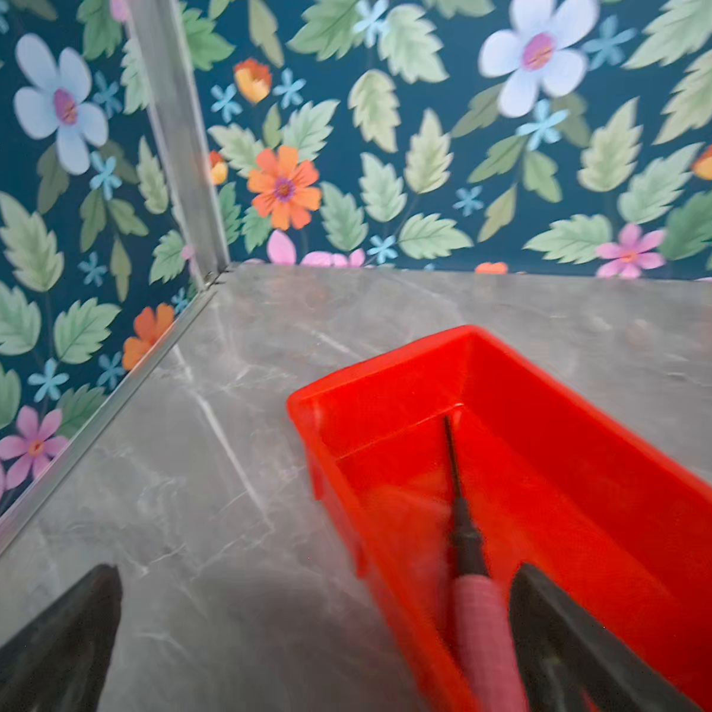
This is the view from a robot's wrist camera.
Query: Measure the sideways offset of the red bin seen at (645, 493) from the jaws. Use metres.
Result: right: 0.147 m
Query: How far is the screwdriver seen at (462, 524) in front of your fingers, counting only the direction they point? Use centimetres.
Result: about 7.9 cm
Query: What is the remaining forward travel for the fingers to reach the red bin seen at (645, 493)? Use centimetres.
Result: about 6.9 cm
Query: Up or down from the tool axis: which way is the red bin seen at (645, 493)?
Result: down
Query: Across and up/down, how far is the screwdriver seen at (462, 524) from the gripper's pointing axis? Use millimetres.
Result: right: 73 mm / down: 69 mm
